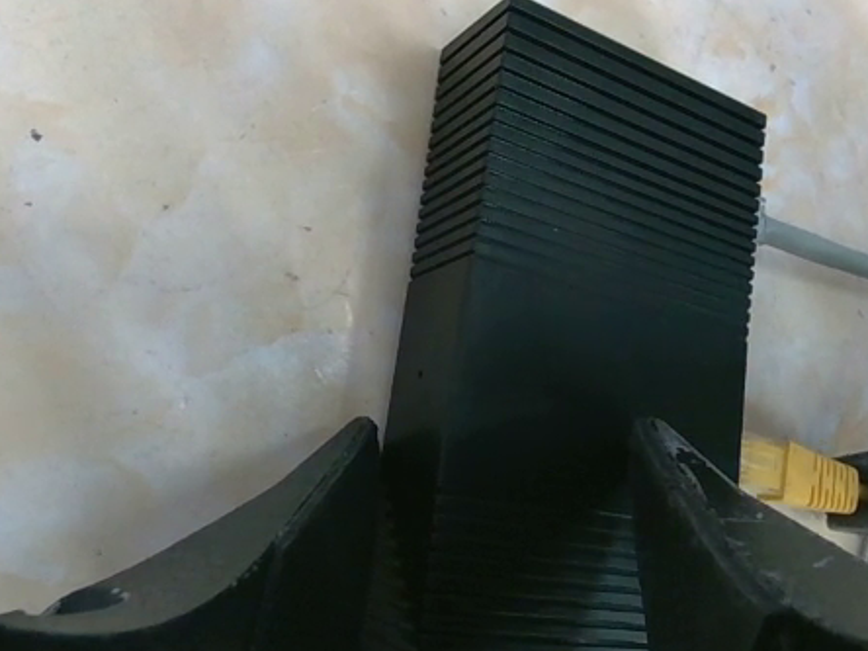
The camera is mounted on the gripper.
1. How far in front of the end effector tip, along its axis, is the yellow plug, in centimeters? Tell me briefly.
Still 1.4 cm.
2. Checking alignment with the ribbed black switch box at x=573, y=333: does the arm go left or right? Tell me briefly.
Confirmed: right.
3. Please tell me the depth of the ribbed black switch box as seen from the camera. Answer in centimeters. Tell me briefly.
Estimated at 15.0 cm.
4. Is the yellow plug leftward or rightward of the gripper? Tell me briefly.
Going by the photo, right.
